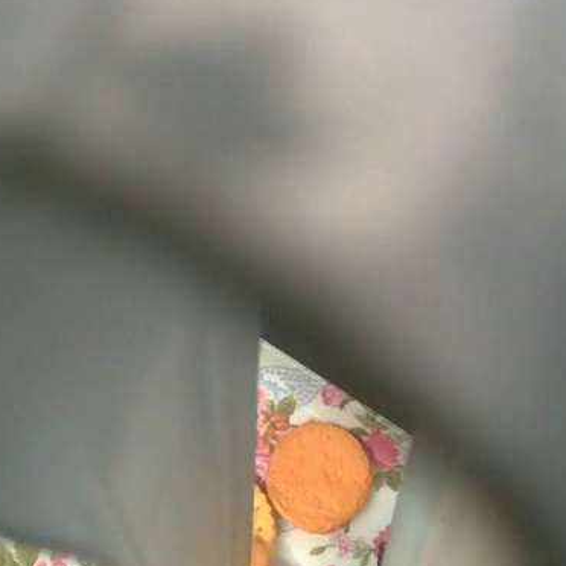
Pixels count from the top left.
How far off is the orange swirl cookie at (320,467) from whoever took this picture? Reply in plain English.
Looks like 26 cm.
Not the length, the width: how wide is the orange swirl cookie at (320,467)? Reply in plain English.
Something like 4 cm.
